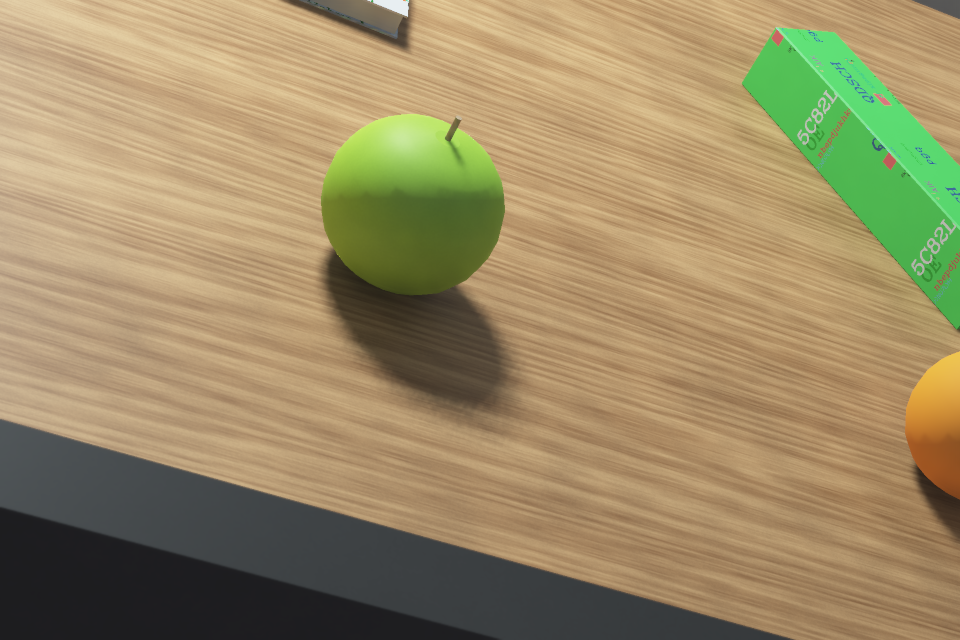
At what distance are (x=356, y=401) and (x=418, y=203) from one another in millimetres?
76

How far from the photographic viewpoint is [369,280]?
2.591 feet

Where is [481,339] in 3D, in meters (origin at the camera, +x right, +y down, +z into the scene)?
(0.001, 0.007, 0.810)

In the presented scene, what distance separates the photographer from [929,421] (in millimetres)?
846

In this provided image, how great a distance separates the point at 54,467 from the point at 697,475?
1.594 ft

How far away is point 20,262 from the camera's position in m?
0.72

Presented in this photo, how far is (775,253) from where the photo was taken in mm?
963

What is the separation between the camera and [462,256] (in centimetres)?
77.8

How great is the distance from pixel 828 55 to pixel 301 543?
75.8 centimetres

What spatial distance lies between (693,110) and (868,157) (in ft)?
0.29

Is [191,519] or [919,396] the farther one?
[919,396]

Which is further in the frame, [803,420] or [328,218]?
[803,420]

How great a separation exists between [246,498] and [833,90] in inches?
28.54

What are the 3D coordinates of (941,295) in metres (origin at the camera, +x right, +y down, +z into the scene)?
(0.215, -0.011, 0.988)

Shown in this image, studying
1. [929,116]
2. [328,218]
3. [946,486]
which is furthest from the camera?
[929,116]

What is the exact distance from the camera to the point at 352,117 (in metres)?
0.89

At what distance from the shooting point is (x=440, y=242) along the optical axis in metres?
0.77

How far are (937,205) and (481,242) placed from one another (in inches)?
11.71

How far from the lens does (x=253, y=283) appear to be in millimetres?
774

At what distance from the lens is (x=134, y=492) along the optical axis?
0.35 m

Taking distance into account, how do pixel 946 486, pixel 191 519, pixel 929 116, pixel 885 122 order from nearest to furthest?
pixel 191 519
pixel 946 486
pixel 885 122
pixel 929 116

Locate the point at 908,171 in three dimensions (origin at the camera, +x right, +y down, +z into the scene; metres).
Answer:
(0.203, -0.070, 1.001)
